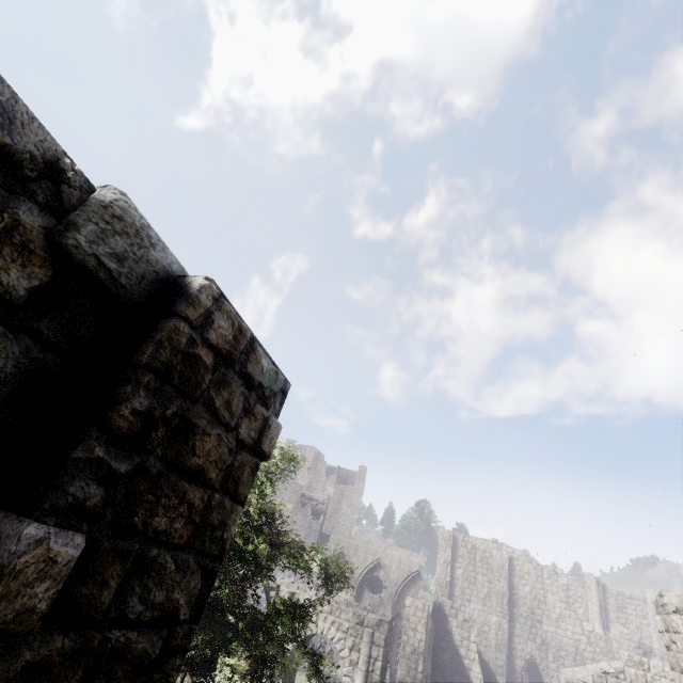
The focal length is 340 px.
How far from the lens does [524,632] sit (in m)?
29.2

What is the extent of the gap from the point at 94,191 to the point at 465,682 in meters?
31.2

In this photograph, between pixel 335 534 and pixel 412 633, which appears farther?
pixel 335 534

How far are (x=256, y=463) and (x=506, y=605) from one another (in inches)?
1526

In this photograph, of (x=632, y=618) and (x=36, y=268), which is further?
(x=632, y=618)

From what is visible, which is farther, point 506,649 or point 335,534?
point 335,534

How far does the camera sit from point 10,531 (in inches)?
47.7

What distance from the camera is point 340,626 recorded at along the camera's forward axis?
672 inches

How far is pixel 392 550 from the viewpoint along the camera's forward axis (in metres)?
35.5

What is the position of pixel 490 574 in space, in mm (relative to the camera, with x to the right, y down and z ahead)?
(14004, 21935, 32125)

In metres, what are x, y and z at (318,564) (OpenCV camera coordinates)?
(-0.48, 4.70, 7.21)

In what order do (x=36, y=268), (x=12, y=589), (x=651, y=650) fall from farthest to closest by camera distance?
(x=651, y=650), (x=36, y=268), (x=12, y=589)

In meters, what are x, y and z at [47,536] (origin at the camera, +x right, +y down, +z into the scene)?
(-1.06, 0.70, 1.23)

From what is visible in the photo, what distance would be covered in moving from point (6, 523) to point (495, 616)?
40.0 m

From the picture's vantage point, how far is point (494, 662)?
28.4m

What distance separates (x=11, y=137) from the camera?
1.40 m

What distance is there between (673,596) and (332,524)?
176ft

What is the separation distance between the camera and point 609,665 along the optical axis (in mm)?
13695

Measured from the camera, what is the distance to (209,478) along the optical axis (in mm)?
2082

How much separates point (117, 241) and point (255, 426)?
1.46 metres

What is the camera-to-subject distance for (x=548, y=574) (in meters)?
30.9

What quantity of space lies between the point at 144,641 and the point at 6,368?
147 cm

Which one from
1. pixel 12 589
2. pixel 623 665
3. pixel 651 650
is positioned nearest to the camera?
pixel 12 589
